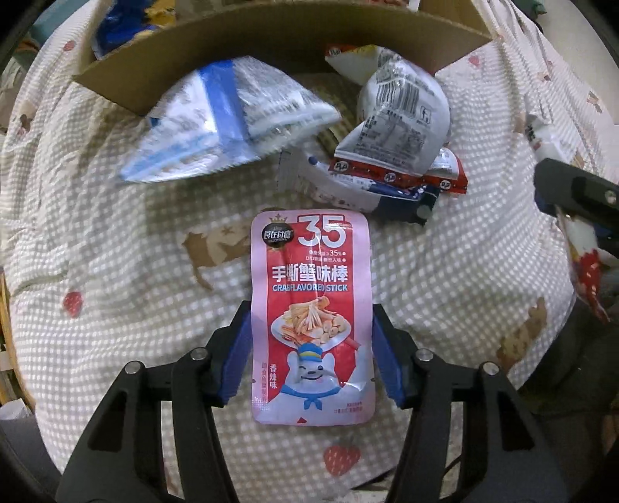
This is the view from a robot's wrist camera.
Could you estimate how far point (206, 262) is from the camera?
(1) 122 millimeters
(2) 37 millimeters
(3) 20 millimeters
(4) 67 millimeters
1

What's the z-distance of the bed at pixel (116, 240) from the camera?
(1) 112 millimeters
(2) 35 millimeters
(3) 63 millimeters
1

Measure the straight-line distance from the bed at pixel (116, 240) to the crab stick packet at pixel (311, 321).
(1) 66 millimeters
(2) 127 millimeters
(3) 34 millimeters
2

